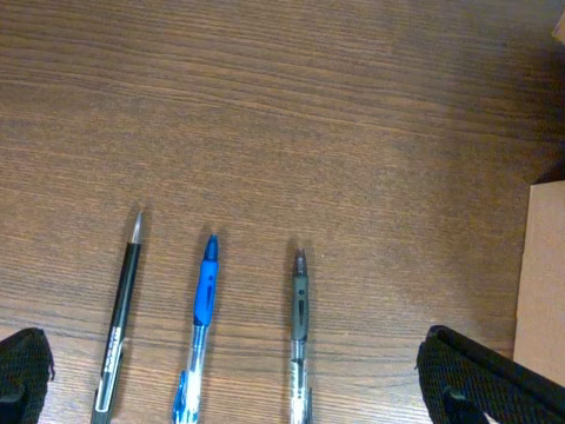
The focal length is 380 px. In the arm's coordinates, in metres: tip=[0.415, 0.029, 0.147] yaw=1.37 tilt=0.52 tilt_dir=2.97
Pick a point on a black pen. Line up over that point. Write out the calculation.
Black pen: pixel (113, 353)
Going straight down, the gripper lands at: (243, 278)
Gap right in the image ~ -0.082 m
Gap up in the image ~ -0.048 m
Image right, in the arm's axes = (cos(yaw), sin(yaw)) = (cos(1.37), sin(1.37)) = (0.199, 0.980)
Image up, in the arm's axes = (-sin(yaw), cos(yaw)) = (-0.980, 0.199)
Move = gap right * image right + gap up * image up = -0.082 * (0.199, 0.980) + (-0.048) * (-0.980, 0.199) = (0.031, -0.090) m
Target = tip + move = (0.415, 0.029) + (0.031, -0.090) = (0.446, -0.061) m
Length of the move = sqrt(0.031**2 + (-0.090)**2) = 0.095 m
Lined up before the move (within 0.02 m)? 0.095 >= 0.02, so no
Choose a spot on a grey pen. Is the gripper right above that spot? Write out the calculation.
Grey pen: pixel (299, 335)
Going straight down, the gripper lands at: (243, 278)
Gap right in the image ~ 0.036 m
Gap up in the image ~ -0.035 m
Image right, in the arm's axes = (cos(yaw), sin(yaw)) = (cos(1.37), sin(1.37)) = (0.199, 0.980)
Image up, in the arm's axes = (-sin(yaw), cos(yaw)) = (-0.980, 0.199)
Move = gap right * image right + gap up * image up = 0.036 * (0.199, 0.980) + (-0.035) * (-0.980, 0.199) = (0.041, 0.028) m
Target = tip + move = (0.415, 0.029) + (0.041, 0.028) = (0.456, 0.057) m
Length of the move = sqrt(0.041**2 + 0.028**2) = 0.050 m
Lined up (within 0.02 m)? 0.050 >= 0.02, so no
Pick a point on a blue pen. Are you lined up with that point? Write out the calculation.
Blue pen: pixel (186, 405)
Going straight down, the gripper lands at: (243, 278)
Gap right in the image ~ -0.036 m
Gap up in the image ~ -0.081 m
Image right, in the arm's axes = (cos(yaw), sin(yaw)) = (cos(1.37), sin(1.37)) = (0.199, 0.980)
Image up, in the arm's axes = (-sin(yaw), cos(yaw)) = (-0.980, 0.199)
Move = gap right * image right + gap up * image up = -0.036 * (0.199, 0.980) + (-0.081) * (-0.980, 0.199) = (0.072, -0.051) m
Target = tip + move = (0.415, 0.029) + (0.072, -0.051) = (0.487, -0.022) m
Length of the move = sqrt(0.072**2 + (-0.051)**2) = 0.088 m
Lined up (within 0.02 m)? 0.088 >= 0.02, so no
